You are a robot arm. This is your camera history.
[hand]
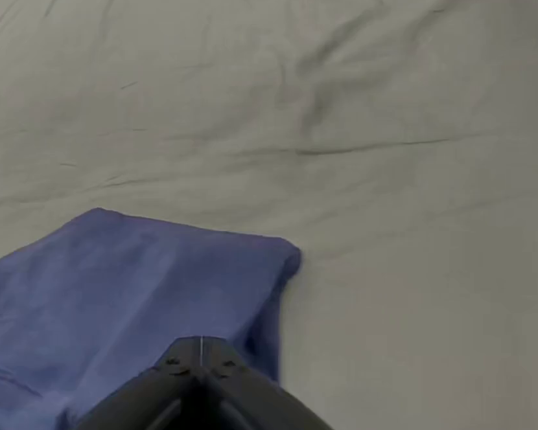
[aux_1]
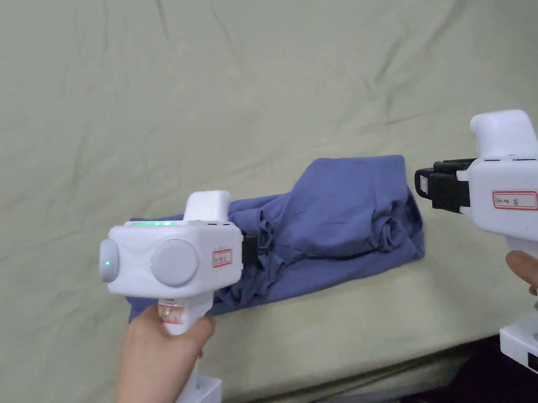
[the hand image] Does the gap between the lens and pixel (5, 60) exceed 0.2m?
yes
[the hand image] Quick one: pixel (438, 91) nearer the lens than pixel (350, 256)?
no
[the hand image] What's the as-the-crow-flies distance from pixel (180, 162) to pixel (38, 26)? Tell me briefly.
The Euclidean distance from pixel (180, 162) to pixel (38, 26) measures 0.412m.
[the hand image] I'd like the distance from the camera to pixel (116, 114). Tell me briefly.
The picture puts pixel (116, 114) at a depth of 0.314m.
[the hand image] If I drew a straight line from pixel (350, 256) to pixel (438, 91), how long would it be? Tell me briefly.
Pixel (350, 256) and pixel (438, 91) sit about 0.175m from each other.
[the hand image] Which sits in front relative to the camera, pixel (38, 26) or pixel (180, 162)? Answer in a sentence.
Comparing how far pixel (38, 26) and pixel (180, 162) are from the camera, the nearer is pixel (180, 162).
